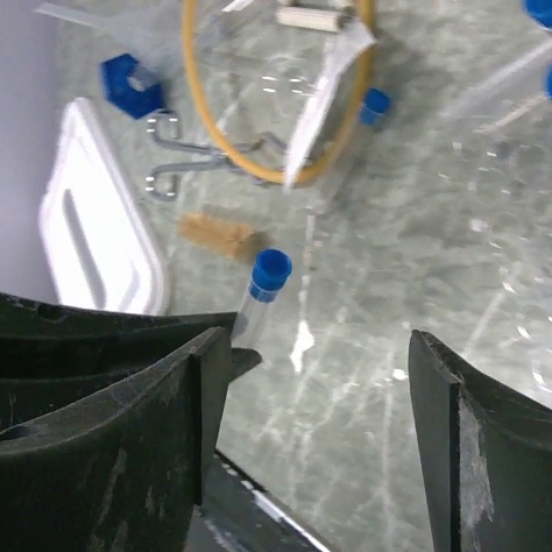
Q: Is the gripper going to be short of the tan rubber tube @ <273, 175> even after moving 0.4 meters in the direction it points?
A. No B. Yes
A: A
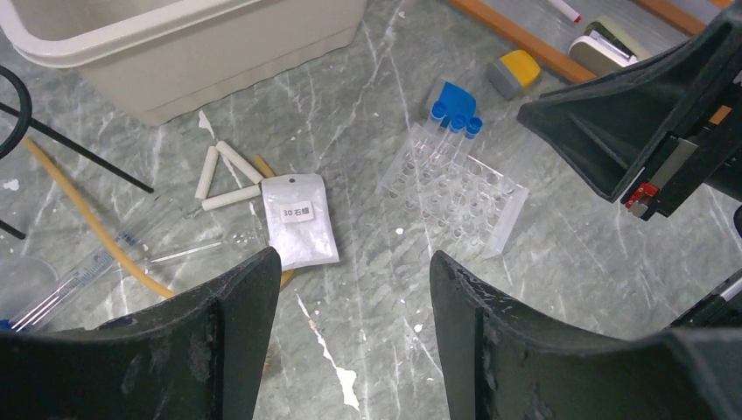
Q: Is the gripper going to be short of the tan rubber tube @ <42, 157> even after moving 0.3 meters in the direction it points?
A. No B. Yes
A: A
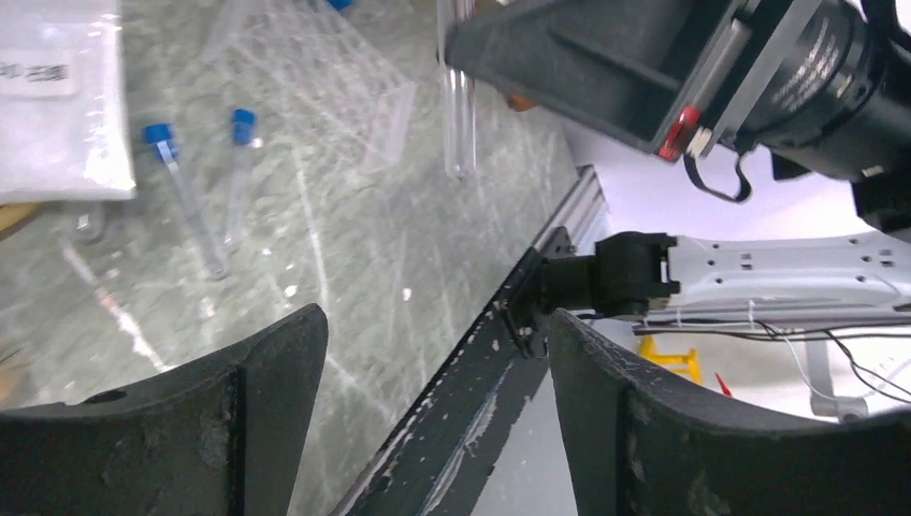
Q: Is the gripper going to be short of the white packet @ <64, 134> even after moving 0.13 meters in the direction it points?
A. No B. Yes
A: A
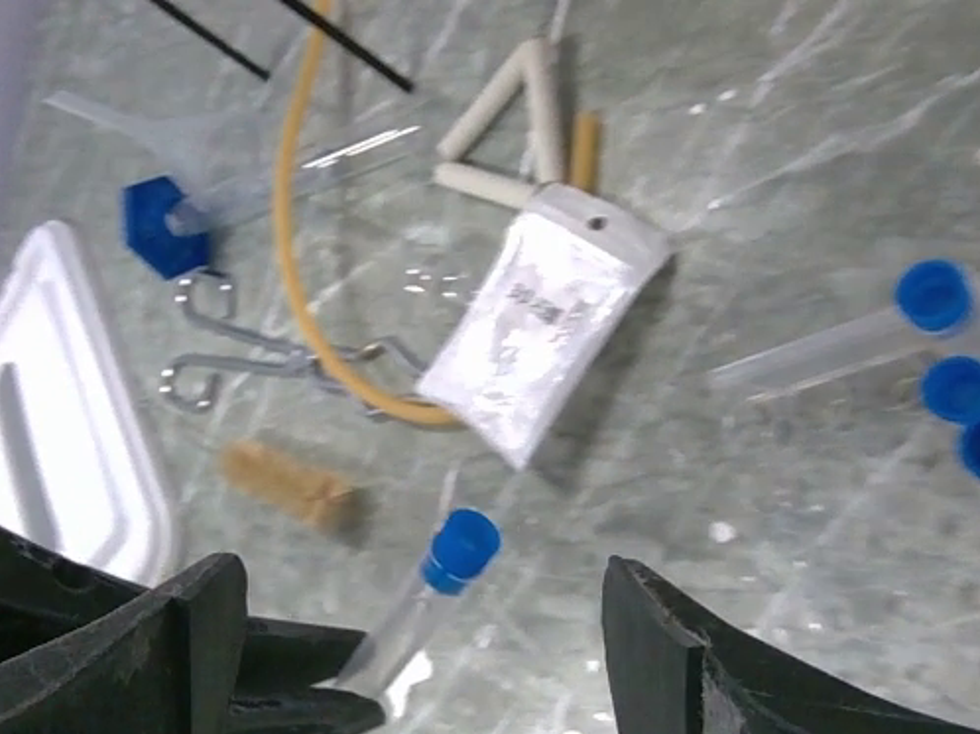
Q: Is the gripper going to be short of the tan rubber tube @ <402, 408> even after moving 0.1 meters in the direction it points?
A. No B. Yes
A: B
